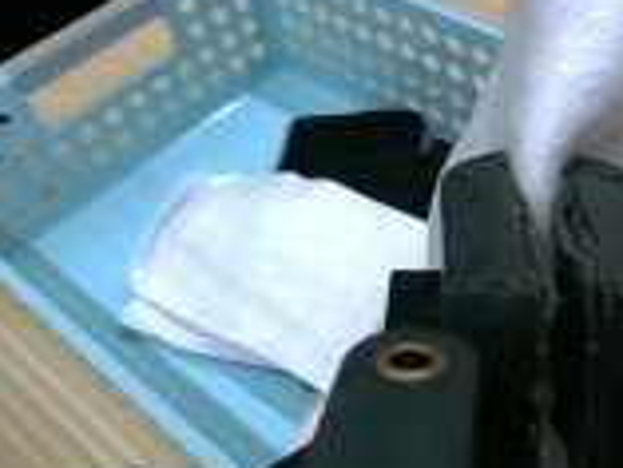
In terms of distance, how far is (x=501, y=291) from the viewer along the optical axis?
0.08m

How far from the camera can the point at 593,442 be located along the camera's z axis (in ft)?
0.26

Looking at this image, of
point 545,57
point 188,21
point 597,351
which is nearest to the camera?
point 597,351

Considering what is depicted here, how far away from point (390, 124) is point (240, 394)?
14.8 centimetres

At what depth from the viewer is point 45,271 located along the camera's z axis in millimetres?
433

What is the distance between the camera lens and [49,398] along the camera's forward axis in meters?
0.39

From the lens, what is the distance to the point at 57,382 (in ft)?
1.28

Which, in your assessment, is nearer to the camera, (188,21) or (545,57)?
(545,57)

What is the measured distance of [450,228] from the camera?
0.294 ft

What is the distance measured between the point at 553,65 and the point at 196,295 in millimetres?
294

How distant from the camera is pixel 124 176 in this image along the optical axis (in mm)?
465

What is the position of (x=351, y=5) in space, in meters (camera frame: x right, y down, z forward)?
(0.020, -0.113, 0.423)

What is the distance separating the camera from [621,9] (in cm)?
9.3

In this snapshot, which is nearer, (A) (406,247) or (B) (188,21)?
(A) (406,247)

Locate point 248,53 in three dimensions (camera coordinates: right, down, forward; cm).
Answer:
(-3.4, -10.0, 48.4)

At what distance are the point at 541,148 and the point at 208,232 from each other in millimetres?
298

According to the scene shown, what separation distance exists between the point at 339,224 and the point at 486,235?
11.06 inches

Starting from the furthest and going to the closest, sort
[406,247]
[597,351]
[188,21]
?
[188,21] → [406,247] → [597,351]

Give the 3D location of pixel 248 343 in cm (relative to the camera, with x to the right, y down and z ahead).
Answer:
(-2.4, 4.3, 36.0)

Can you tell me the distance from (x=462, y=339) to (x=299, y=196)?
1.002 feet

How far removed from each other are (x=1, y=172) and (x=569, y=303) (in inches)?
14.70

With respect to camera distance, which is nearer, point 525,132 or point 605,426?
point 605,426

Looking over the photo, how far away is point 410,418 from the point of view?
2.55 inches
